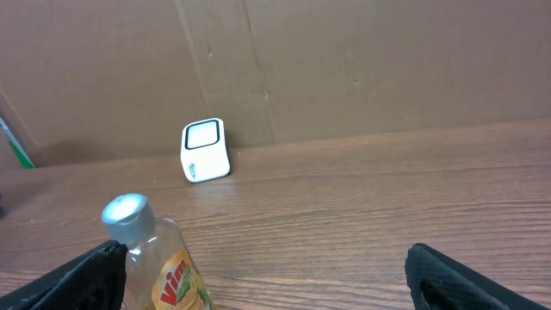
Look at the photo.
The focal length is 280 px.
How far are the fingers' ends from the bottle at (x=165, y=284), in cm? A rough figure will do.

It measures 15 cm.

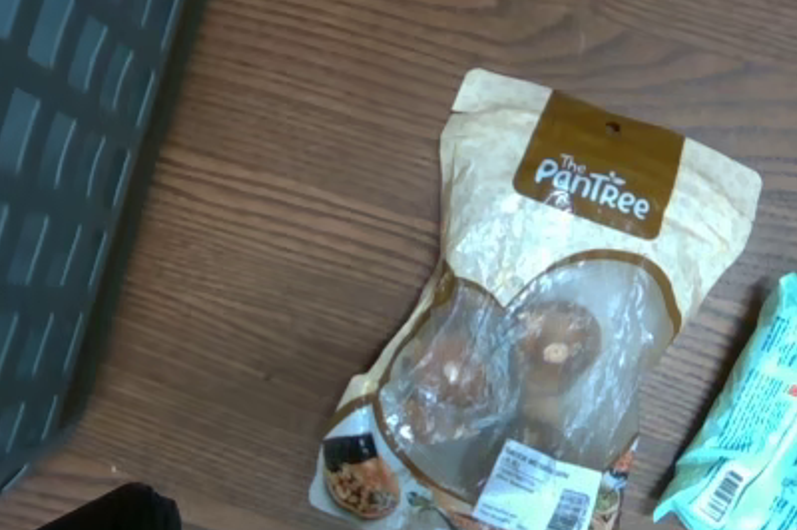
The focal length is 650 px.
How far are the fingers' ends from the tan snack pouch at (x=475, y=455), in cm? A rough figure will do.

It measures 19 cm.

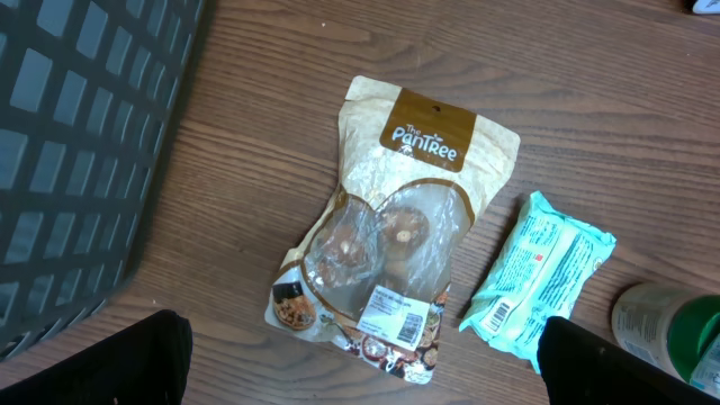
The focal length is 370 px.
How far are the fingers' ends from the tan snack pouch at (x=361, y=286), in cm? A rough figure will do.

It measures 19 cm.

